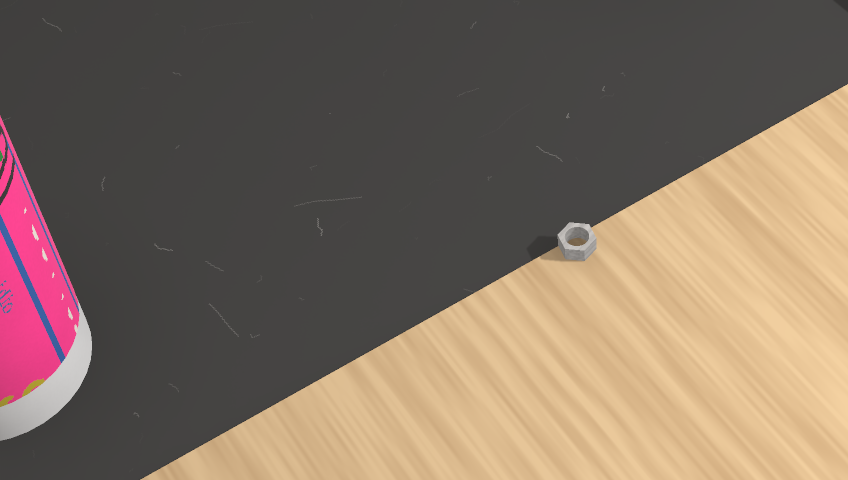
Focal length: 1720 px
Prompt: How far back from the lens is the surface at (x=46, y=390)? (in centimeters)
Response: 46.4

Prompt: How far back from the lens is the surface at (x=755, y=464)? (in centimeters)
Response: 44.1

Prompt: Tell me if the surface at (x=2, y=245) is beyond 60 centimeters from the camera. Write 1 for yes and 0 for no.
Response: 0

Prompt: How far away from the viewer does the nut near (x=577, y=233) sit? (in centimeters)
Response: 49.0

Prompt: Farther one, the surface at (x=53, y=291) or the surface at (x=483, y=8)?
Response: surface at (x=483, y=8)

Prompt: How much distance separates the camera from the surface at (x=90, y=333)? (in centimeters)
Response: 48.8

Prompt: Tell me how far into the scene the surface at (x=538, y=244) sits, measured from the camera. (in centimeters)
Response: 49.4

